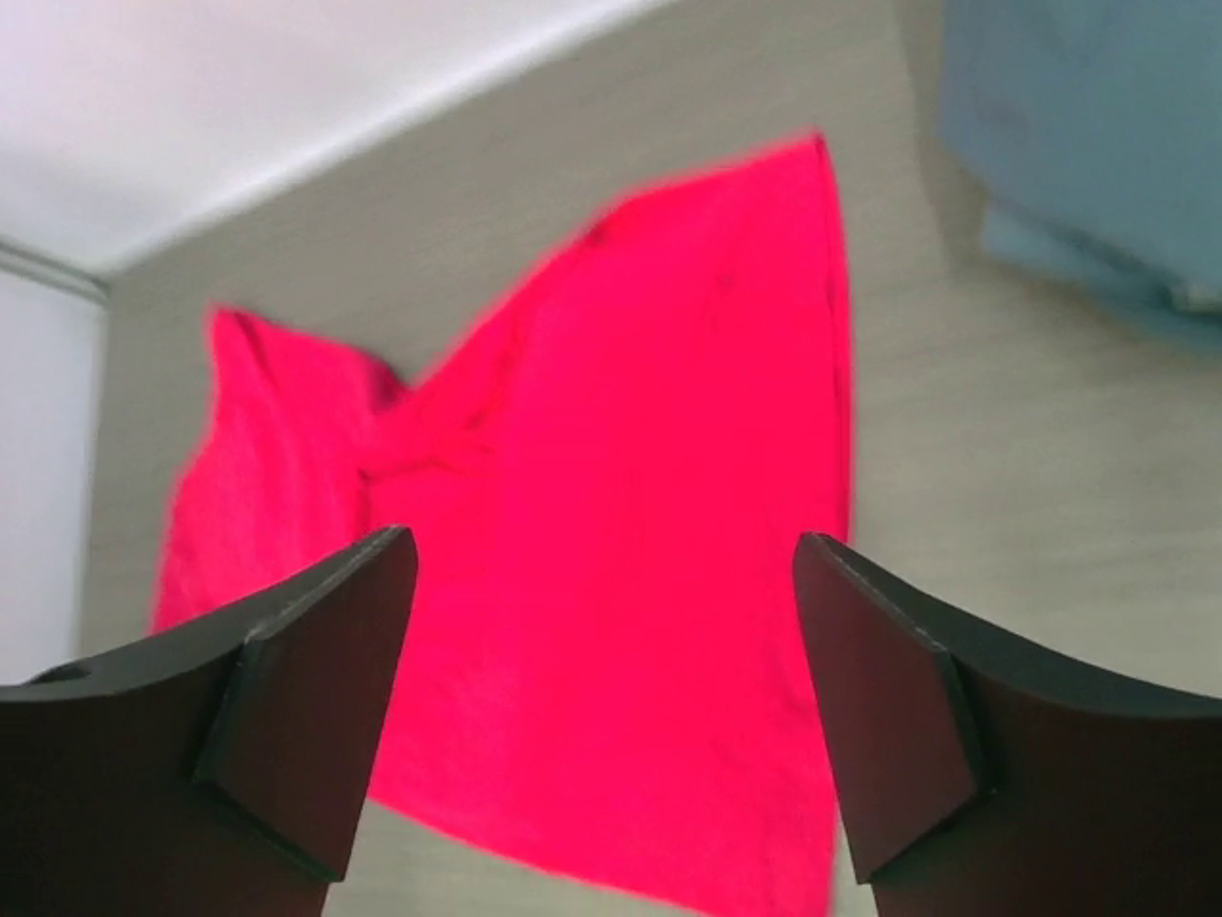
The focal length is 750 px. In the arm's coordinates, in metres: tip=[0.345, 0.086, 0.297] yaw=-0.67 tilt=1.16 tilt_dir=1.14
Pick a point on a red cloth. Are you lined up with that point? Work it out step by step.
Red cloth: at (608, 472)
Spot straight below the gripper: (868, 599)
Error right in the image: about -0.150 m
Error up in the image: about 0.079 m
Image right, in the arm's axes = (cos(yaw), sin(yaw)) = (cos(-0.67), sin(-0.67)) = (0.784, -0.621)
Image up, in the arm's axes = (-sin(yaw), cos(yaw)) = (0.621, 0.784)
Move = error right * image right + error up * image up = -0.150 * (0.784, -0.621) + 0.079 * (0.621, 0.784) = (-0.069, 0.155) m
New position = tip + move = (0.345, 0.086) + (-0.069, 0.155) = (0.276, 0.241) m
Distance to move = sqrt((-0.069)^2 + 0.155^2) = 0.170 m
Lined up (within 0.02 m)? 0.170 >= 0.02, so no
